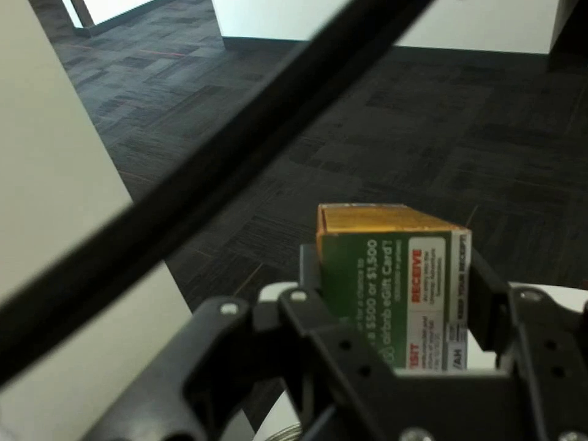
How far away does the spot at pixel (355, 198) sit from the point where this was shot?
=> approx. 1.90m
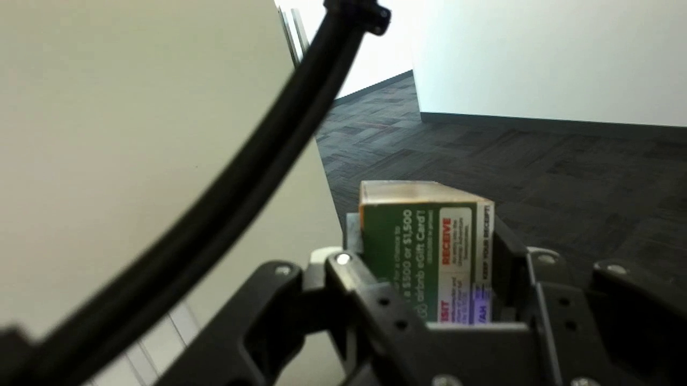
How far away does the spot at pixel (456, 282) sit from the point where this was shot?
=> approx. 0.15m
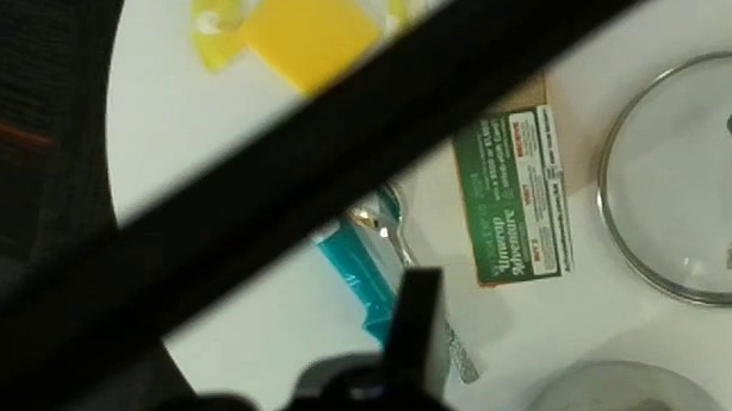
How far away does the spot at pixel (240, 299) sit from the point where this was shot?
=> approx. 0.62m
